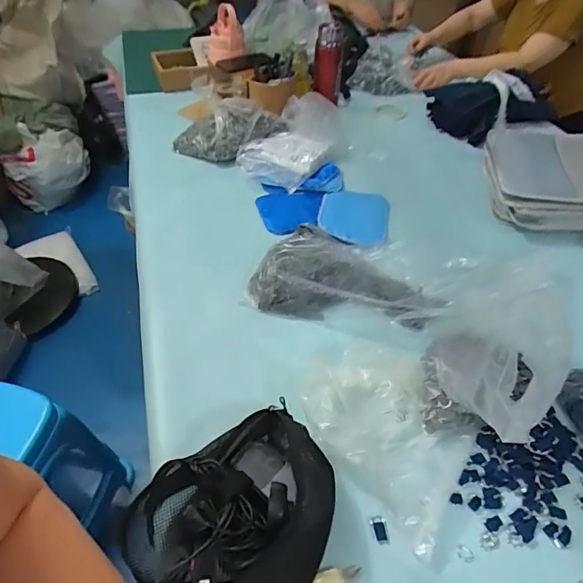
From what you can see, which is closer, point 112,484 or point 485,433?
point 485,433

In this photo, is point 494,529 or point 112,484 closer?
point 494,529

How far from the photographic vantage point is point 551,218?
0.894 m

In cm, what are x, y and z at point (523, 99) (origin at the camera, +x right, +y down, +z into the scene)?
(62.4, -51.7, 120.4)

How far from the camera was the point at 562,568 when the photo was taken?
1.745 ft

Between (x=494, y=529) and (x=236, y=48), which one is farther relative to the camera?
(x=236, y=48)

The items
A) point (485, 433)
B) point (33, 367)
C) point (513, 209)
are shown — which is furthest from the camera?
point (33, 367)

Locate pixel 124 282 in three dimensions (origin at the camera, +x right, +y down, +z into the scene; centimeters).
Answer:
(-66.3, -3.6, 177.8)

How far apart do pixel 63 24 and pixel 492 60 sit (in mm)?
1488

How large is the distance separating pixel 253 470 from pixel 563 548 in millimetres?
391

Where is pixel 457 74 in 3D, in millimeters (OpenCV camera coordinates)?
(489, -641, 1321)

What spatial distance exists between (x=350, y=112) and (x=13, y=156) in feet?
3.983

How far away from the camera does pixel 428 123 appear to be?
1.236 metres

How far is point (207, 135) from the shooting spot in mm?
1073

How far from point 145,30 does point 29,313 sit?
1.027 metres

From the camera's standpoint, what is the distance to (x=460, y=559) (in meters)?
0.536

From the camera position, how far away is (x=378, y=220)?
37.74 inches

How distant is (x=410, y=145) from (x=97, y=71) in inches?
51.39

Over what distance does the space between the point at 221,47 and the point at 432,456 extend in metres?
1.092

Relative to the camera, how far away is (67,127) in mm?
1698

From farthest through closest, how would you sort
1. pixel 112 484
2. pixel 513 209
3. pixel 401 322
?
pixel 112 484
pixel 513 209
pixel 401 322

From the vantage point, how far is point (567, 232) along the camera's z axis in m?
0.930

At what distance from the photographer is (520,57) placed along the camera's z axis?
4.132 feet
